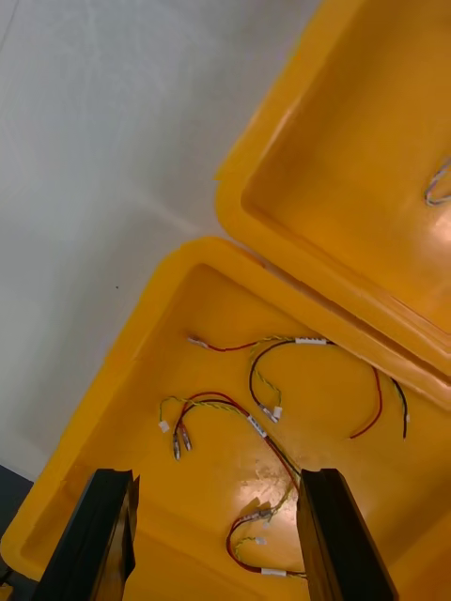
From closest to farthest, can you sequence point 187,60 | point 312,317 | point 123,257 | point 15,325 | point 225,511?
point 312,317
point 187,60
point 123,257
point 15,325
point 225,511

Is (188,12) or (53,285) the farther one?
(53,285)

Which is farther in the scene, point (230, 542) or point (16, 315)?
point (230, 542)

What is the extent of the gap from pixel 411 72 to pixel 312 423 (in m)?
0.259

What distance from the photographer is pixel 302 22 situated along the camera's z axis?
22.9 centimetres

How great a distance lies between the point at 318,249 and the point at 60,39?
22.0 centimetres

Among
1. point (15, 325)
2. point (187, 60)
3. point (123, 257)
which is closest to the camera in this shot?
point (187, 60)

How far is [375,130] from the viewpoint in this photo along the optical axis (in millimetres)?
241

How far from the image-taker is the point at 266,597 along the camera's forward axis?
1.193 feet

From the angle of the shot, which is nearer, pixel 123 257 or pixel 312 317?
pixel 312 317

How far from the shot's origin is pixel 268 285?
0.209 m

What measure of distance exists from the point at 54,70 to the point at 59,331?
0.185m

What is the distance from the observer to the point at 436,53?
22.7 centimetres

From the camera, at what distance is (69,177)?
26.1cm

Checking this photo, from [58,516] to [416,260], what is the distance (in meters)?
0.362

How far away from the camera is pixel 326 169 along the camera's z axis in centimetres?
25.0

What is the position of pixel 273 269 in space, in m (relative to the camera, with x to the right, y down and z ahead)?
(0.034, -0.019, 0.222)

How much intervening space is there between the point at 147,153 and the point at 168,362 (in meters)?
0.157

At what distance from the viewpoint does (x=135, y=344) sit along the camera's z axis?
0.738 feet

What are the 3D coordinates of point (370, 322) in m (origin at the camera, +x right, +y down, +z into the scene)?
(0.088, 0.013, 0.212)

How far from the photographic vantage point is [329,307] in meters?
0.213

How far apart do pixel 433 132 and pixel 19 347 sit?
345 millimetres

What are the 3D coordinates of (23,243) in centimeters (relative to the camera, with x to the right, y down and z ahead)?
(-14.6, -4.3, 27.7)
